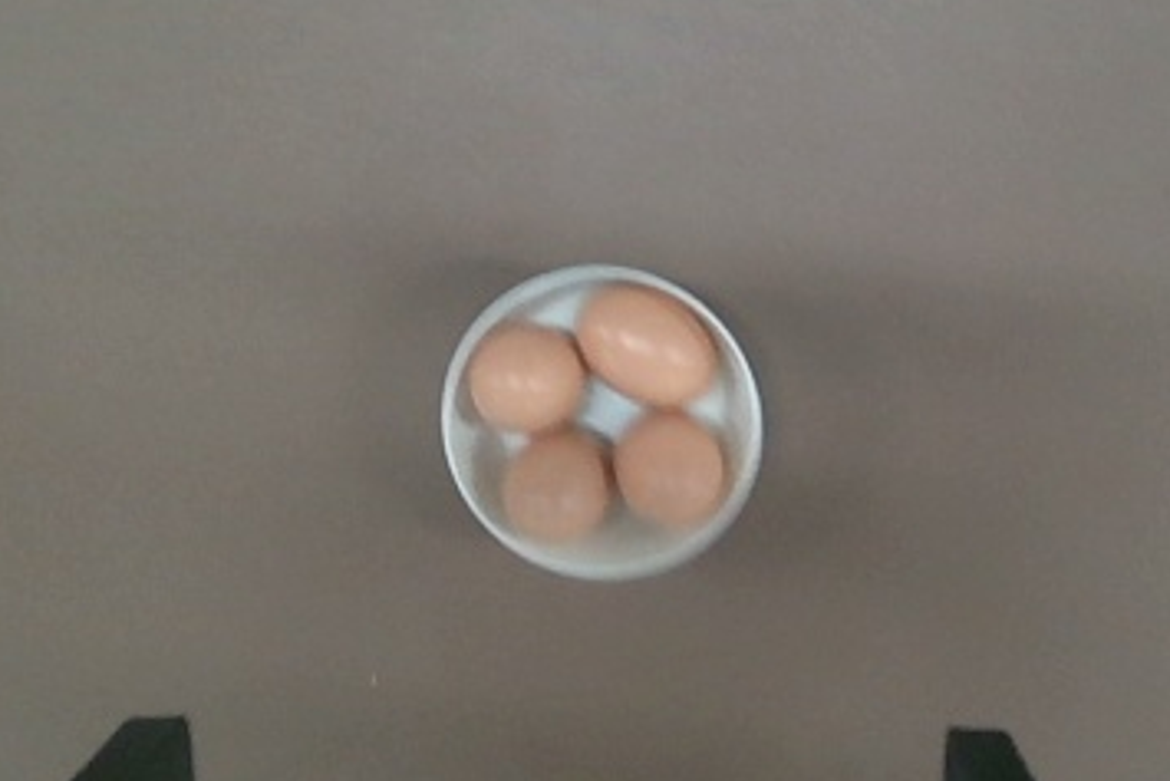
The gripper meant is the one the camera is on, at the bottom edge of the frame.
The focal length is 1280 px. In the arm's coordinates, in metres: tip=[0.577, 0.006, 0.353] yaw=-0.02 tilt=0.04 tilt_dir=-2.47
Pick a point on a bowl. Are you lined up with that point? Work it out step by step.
Bowl: at (601, 420)
Going straight down, the gripper lands at: (652, 334)
Offset right in the picture ≈ -0.021 m
Offset up in the picture ≈ -0.039 m
Picture right, in the arm's axes = (cos(yaw), sin(yaw)) = (cos(-0.02), sin(-0.02)) = (1.000, -0.020)
Picture up, in the arm's axes = (-sin(yaw), cos(yaw)) = (0.020, 1.000)
Move = offset right · picture right + offset up · picture up = -0.021 · (1.000, -0.020) + (-0.039) · (0.020, 1.000) = (-0.022, -0.039) m
Goal = tip + move = (0.577, 0.006) + (-0.022, -0.039) = (0.555, -0.033) m
Length of the move = √((-0.022)² + (-0.039)²) = 0.045 m
Lined up (within 0.02 m)? 0.045 ≥ 0.02, so no
